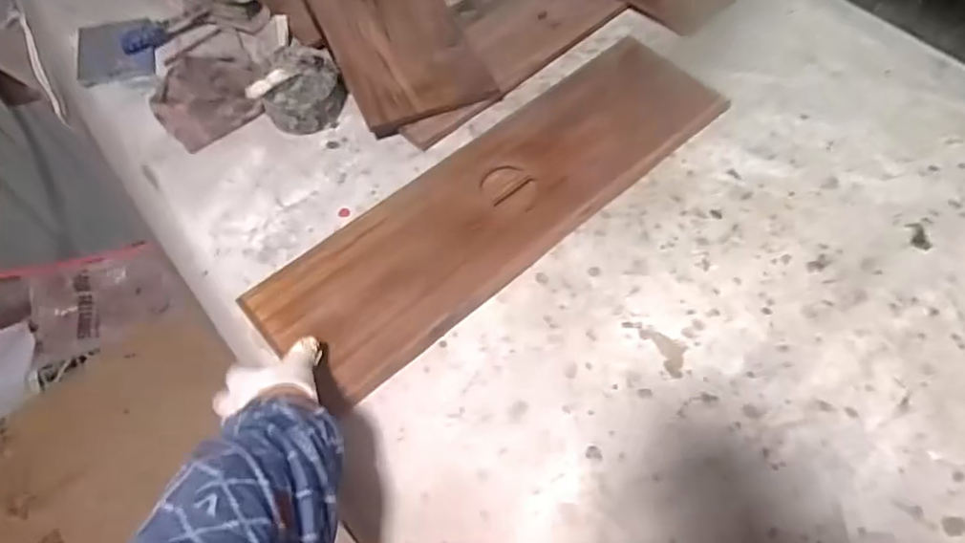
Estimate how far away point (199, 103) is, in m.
0.797
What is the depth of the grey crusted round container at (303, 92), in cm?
81.1
